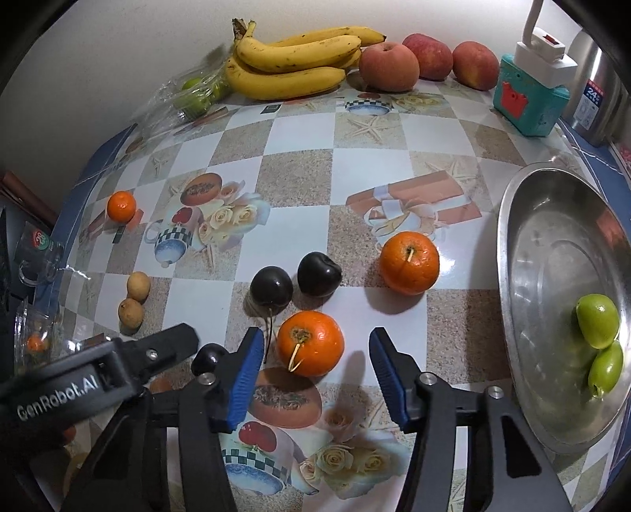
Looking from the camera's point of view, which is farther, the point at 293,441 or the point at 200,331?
the point at 200,331

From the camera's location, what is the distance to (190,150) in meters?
0.244

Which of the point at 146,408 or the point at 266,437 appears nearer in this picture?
the point at 146,408

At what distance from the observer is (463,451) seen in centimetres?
9.8

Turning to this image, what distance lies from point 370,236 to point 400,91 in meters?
0.208

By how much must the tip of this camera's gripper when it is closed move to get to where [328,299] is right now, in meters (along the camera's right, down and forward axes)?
(0.008, -0.018, 0.023)

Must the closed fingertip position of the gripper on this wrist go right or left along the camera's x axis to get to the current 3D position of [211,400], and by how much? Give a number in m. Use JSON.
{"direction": "left", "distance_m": 0.036}

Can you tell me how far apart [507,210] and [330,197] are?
12.9cm

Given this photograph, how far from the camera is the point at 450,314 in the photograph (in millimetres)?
133

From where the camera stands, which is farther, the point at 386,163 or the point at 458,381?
the point at 386,163

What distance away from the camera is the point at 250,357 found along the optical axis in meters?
0.096

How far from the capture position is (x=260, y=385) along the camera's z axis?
0.462 ft

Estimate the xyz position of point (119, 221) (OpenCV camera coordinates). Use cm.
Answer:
(-23.2, -5.9, 21.5)

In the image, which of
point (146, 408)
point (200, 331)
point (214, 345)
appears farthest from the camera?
point (200, 331)

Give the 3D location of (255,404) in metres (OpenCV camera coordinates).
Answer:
(-0.038, 0.087, 0.137)

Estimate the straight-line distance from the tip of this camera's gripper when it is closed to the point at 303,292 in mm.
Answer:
31

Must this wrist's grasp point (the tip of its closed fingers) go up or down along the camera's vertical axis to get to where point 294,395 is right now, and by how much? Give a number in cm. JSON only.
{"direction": "down", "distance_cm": 4.0}

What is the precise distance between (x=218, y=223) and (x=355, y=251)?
116 mm

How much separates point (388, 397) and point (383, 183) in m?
0.149

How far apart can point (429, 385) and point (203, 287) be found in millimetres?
165

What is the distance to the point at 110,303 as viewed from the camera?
0.636 ft

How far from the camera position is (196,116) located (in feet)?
0.920

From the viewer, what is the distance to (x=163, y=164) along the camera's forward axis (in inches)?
9.85

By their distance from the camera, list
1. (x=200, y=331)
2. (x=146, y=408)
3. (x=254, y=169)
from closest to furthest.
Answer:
(x=146, y=408) → (x=200, y=331) → (x=254, y=169)

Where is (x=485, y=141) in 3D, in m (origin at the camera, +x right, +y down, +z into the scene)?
(0.171, -0.130, 0.171)

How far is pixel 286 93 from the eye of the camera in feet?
0.761

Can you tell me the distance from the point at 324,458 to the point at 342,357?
6.9 centimetres
